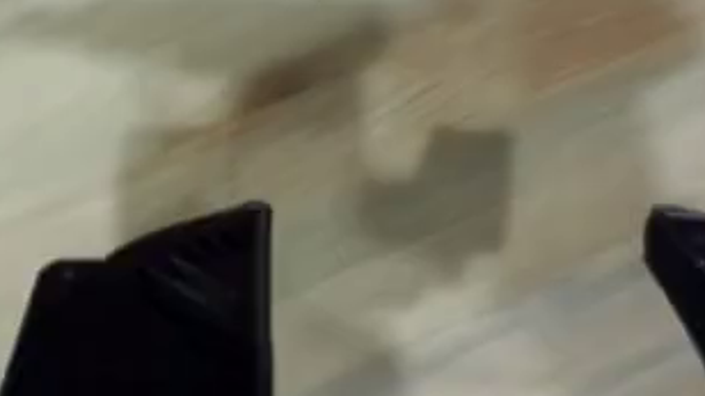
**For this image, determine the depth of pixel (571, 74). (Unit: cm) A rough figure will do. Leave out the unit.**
44

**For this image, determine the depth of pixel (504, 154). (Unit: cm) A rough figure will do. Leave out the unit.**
44

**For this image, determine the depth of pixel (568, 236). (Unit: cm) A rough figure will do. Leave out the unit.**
45

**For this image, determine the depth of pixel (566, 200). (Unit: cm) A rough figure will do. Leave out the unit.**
44

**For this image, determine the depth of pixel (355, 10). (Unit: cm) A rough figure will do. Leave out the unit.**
41

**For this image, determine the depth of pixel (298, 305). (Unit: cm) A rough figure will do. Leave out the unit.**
42

